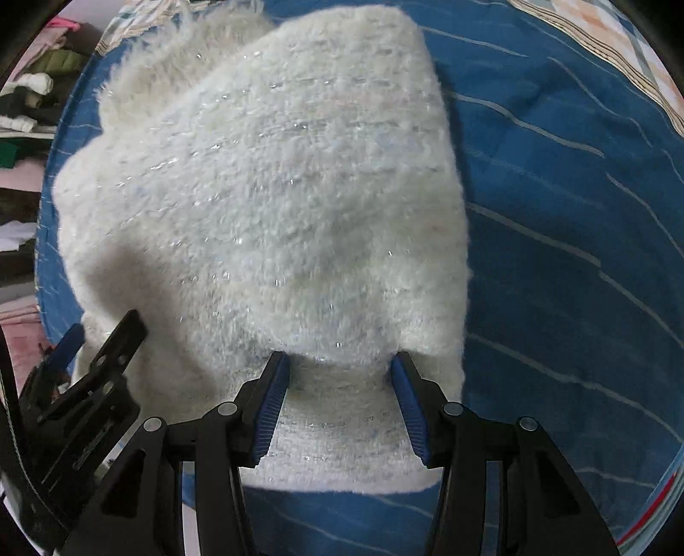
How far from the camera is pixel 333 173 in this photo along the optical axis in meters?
0.101

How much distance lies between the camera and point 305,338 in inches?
4.67

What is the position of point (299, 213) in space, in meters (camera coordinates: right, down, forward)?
(-0.018, -0.032, 0.105)

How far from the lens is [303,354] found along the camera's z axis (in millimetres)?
121

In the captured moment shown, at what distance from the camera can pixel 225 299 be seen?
0.117m

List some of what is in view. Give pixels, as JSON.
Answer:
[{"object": "sweater", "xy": [265, 192]}]

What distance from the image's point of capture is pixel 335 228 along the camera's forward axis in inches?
4.22

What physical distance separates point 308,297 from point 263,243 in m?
0.031

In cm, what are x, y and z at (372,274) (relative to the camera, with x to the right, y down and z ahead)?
(1.3, -0.6, 11.2)

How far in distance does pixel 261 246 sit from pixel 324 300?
0.036 meters

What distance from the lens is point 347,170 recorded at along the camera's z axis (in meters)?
0.101

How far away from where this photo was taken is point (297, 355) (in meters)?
0.121

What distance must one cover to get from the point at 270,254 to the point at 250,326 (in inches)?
1.42

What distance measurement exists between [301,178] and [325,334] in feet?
0.226

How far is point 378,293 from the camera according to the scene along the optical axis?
113 millimetres
